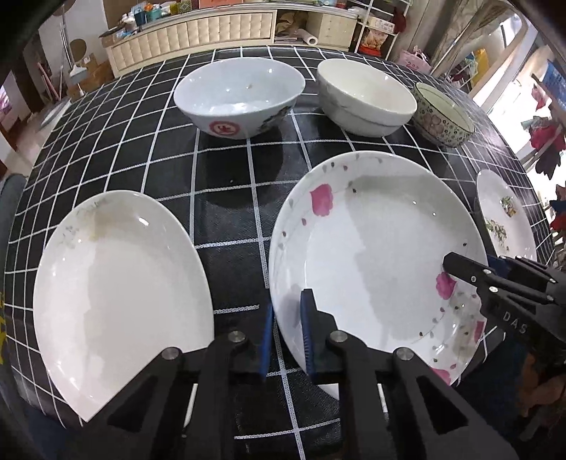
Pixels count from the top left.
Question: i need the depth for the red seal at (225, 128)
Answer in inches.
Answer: It's roughly 5.6in from the lens.

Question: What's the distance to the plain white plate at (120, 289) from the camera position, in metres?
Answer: It's 0.119m away.

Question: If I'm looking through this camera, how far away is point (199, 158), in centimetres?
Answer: 17.4cm or so.

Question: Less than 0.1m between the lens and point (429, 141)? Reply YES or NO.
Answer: NO

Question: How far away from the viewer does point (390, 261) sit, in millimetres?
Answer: Around 147mm.

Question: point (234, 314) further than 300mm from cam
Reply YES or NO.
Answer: NO

